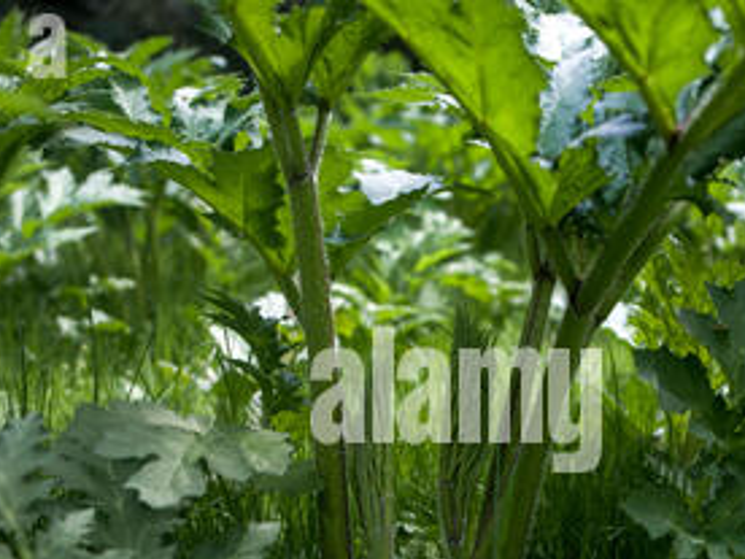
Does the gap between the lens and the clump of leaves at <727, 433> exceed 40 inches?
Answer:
yes
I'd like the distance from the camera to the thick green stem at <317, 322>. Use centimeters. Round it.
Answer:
~181 centimeters
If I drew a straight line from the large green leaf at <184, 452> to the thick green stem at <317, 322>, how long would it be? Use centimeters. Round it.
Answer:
~23 centimeters
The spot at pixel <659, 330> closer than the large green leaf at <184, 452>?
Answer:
no
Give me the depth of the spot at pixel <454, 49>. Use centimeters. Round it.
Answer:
~159 centimeters
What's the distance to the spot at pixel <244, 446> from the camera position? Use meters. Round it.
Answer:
~1.71 meters
